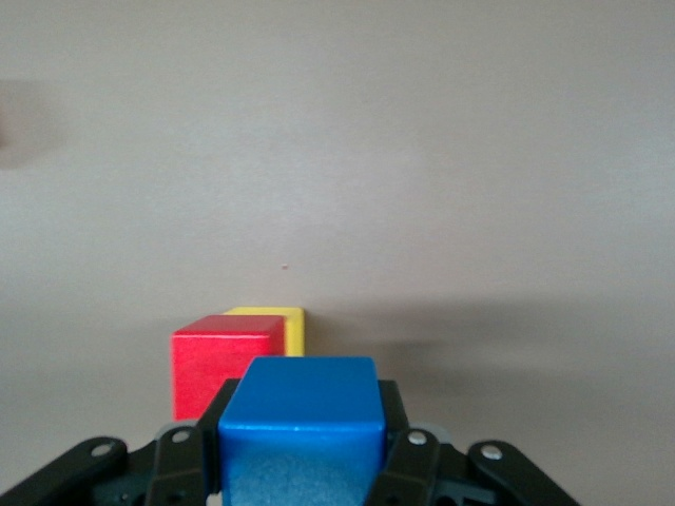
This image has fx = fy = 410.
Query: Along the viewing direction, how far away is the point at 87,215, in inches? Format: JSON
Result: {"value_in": 12.0}
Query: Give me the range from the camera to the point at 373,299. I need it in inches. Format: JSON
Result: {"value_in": 11.6}
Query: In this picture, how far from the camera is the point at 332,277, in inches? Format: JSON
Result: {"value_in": 11.6}
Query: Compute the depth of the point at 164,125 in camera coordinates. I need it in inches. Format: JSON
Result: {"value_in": 11.8}
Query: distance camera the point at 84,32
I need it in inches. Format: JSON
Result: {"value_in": 11.8}
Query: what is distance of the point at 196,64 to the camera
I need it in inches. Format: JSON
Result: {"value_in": 11.7}
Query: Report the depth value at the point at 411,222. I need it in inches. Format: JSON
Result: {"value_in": 11.5}
